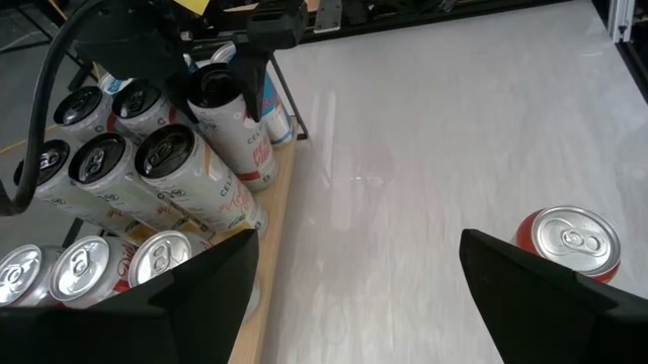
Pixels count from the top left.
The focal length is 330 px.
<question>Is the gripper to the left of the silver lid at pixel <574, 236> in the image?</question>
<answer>Yes</answer>
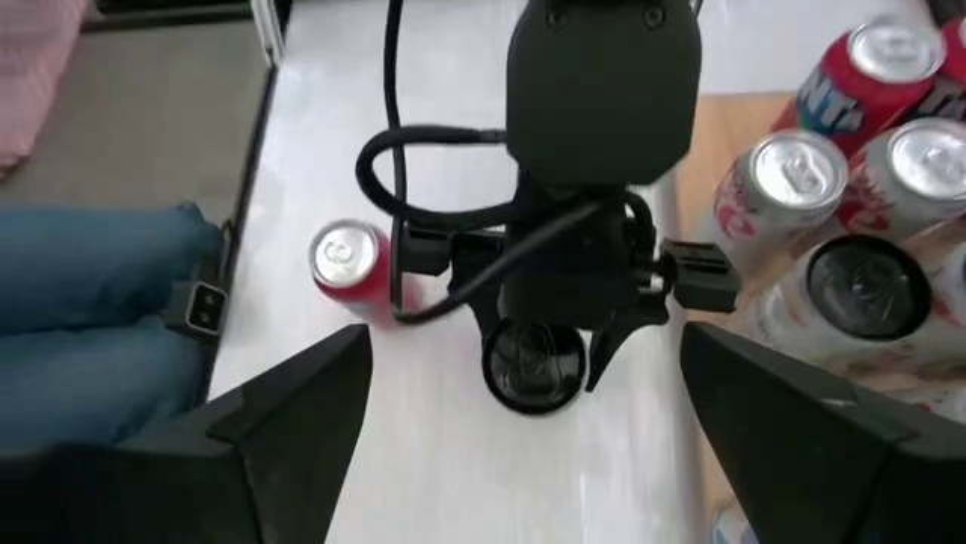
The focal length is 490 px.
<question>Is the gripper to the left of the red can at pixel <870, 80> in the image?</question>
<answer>Yes</answer>
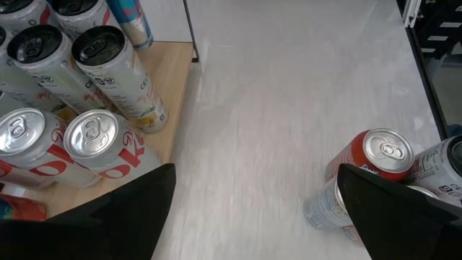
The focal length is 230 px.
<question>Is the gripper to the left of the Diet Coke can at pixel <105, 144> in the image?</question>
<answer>No</answer>
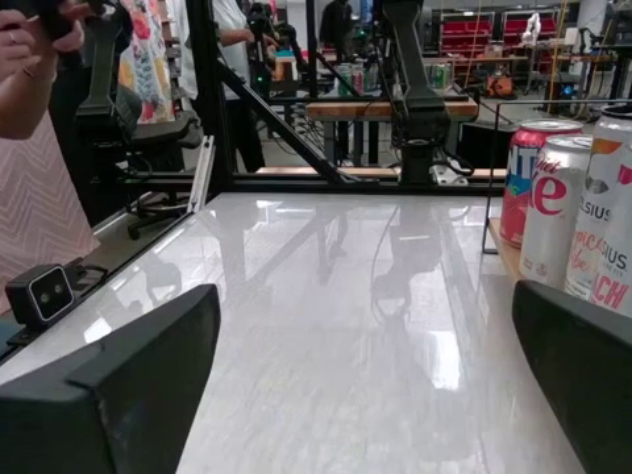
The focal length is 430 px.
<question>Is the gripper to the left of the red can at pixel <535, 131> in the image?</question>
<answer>Yes</answer>
